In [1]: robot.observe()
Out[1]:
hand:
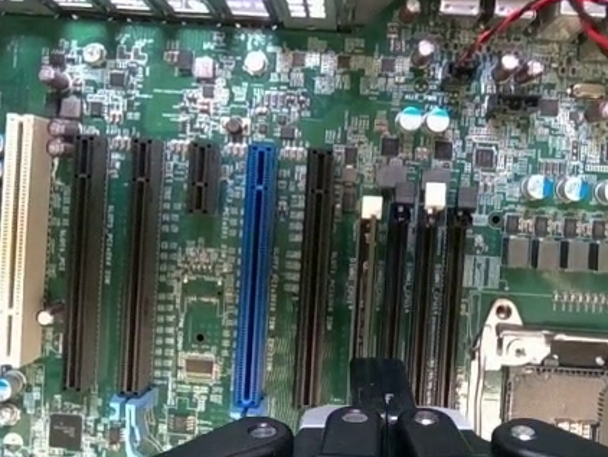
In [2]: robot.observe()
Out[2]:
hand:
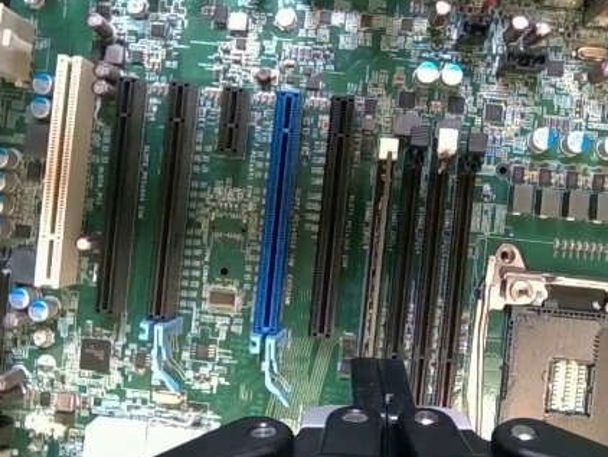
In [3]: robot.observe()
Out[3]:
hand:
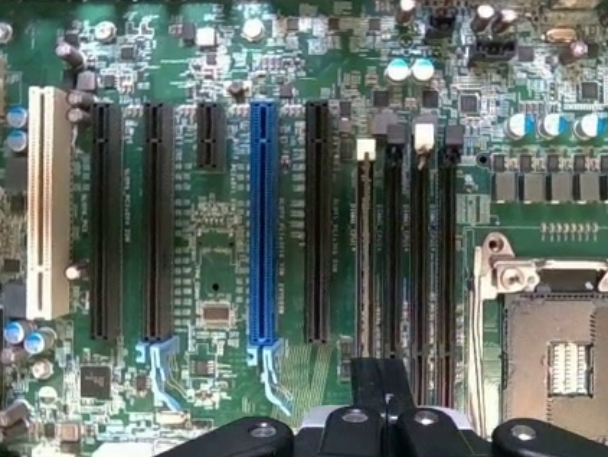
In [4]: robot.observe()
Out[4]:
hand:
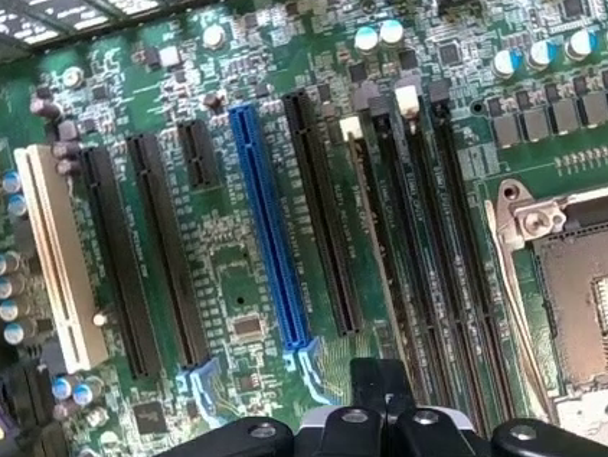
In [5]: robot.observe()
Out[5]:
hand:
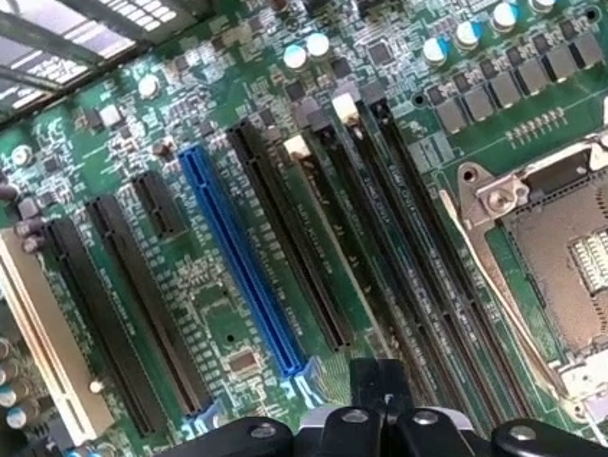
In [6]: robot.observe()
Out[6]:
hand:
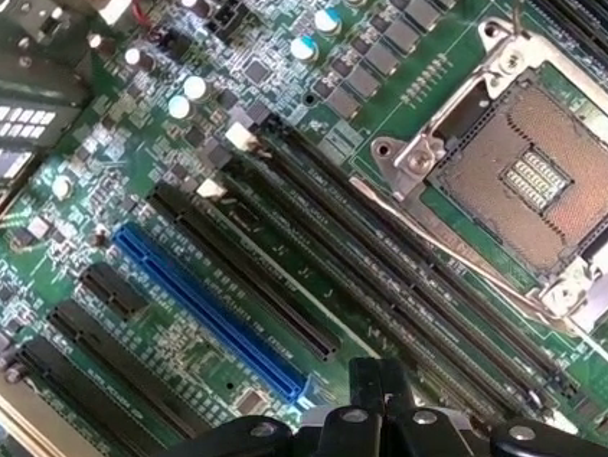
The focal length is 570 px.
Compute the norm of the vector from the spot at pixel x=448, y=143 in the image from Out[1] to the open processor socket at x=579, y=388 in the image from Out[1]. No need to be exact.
approx. 10 cm
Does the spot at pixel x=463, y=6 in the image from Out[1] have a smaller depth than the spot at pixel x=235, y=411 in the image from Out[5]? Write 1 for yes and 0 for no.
1
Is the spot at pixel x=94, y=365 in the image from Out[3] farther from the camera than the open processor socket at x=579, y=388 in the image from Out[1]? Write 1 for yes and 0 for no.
1
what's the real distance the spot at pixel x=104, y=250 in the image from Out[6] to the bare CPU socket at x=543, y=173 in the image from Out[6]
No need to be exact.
approx. 17 cm
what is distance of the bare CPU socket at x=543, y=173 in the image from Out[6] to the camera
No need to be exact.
approx. 20 cm
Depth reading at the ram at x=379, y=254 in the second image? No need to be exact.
approx. 21 cm
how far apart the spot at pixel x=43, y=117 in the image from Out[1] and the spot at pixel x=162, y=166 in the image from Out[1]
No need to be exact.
approx. 5 cm
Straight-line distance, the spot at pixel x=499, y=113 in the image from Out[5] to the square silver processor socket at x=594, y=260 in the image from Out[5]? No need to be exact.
approx. 6 cm
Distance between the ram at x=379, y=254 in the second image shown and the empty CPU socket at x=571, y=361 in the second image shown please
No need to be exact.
approx. 8 cm
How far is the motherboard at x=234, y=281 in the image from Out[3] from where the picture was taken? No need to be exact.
approx. 22 cm
